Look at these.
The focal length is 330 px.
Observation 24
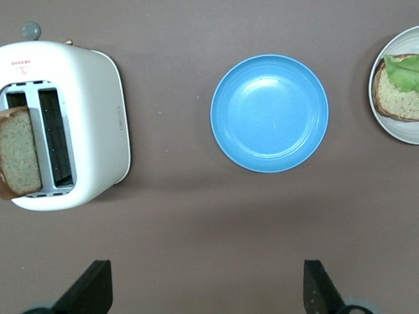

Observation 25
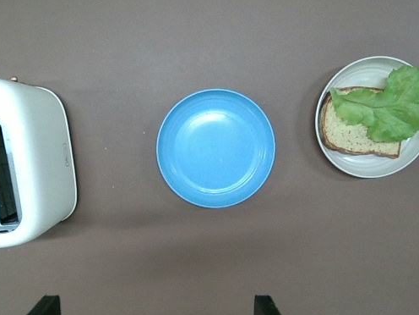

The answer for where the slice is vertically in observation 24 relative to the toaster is down.
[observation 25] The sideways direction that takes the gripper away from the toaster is right.
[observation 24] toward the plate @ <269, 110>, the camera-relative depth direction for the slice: farther
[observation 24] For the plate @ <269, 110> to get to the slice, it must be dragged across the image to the left.
